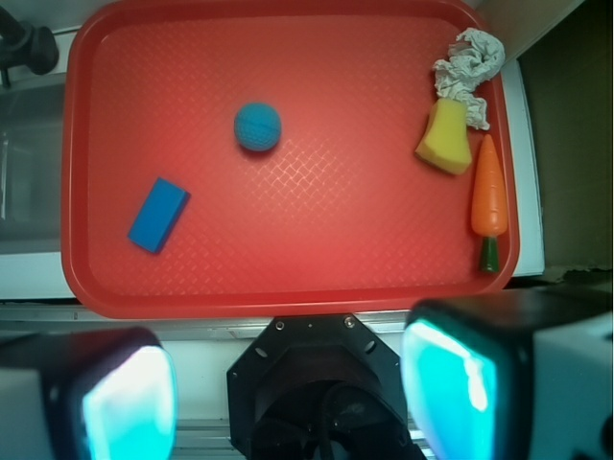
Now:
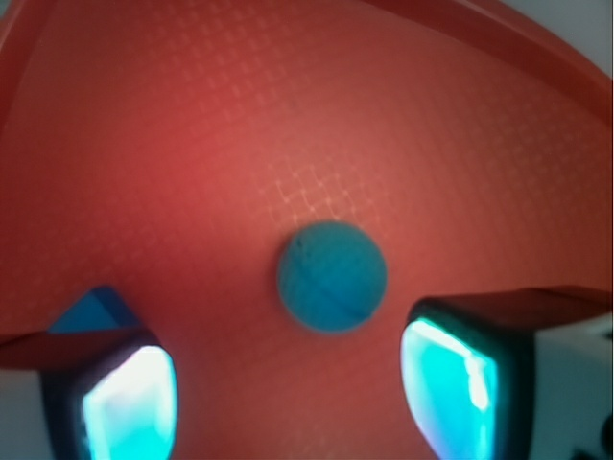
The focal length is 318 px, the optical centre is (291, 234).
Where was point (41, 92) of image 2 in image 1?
[105, 106]
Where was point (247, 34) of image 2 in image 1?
[192, 45]
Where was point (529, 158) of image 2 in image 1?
[345, 46]
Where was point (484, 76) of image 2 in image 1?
[307, 19]
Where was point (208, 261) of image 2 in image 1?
[211, 148]
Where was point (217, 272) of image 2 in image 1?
[217, 152]
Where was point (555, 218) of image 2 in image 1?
[370, 67]
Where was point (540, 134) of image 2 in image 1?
[347, 33]
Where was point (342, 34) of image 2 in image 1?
[234, 29]
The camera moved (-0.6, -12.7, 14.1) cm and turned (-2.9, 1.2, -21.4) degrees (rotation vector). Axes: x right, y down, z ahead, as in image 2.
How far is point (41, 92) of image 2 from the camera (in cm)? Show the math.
Match in image 1: (105, 106)
Lens distortion: too large to triangulate
Depth ≈ 13.8 cm
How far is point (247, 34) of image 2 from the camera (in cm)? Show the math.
Match in image 1: (192, 45)
Lens distortion: too large to triangulate
Depth ≈ 14.2 cm
